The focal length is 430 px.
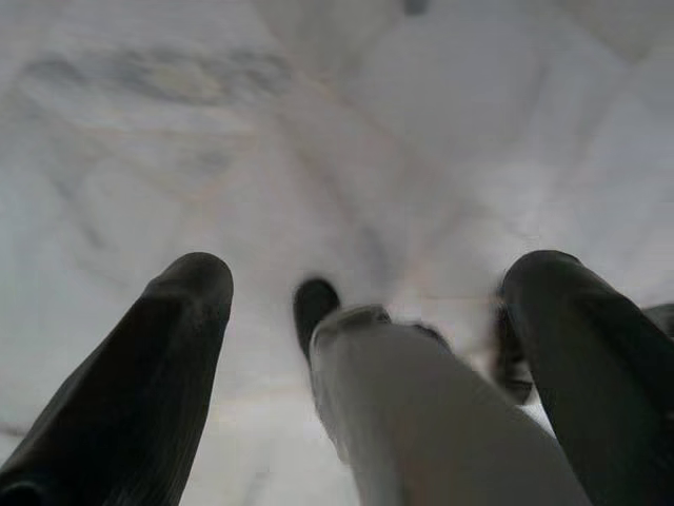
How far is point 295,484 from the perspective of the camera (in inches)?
24.14

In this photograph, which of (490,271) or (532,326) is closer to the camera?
(532,326)

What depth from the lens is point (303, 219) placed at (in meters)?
0.60

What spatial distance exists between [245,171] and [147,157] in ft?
0.44

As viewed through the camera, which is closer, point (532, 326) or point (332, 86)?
point (532, 326)

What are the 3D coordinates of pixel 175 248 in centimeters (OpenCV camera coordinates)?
(-23.1, -0.6, 59.5)

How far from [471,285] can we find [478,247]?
0.182 feet

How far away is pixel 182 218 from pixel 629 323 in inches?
23.22

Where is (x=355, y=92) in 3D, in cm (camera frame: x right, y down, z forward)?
(1.9, -22.1, 59.3)

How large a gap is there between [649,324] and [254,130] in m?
0.58

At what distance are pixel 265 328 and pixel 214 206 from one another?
7.27 inches

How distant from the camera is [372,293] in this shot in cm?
60.8

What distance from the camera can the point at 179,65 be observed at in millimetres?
582

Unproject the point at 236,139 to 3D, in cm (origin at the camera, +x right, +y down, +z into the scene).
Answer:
(-14.5, -15.5, 58.9)

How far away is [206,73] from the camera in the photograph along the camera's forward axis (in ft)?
1.91

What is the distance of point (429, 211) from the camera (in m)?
0.61

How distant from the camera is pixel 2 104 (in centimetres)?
57.7

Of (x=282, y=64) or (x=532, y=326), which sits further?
(x=282, y=64)

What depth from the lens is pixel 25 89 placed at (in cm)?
57.6

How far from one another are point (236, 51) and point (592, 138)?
20.52 inches

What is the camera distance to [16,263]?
590 millimetres
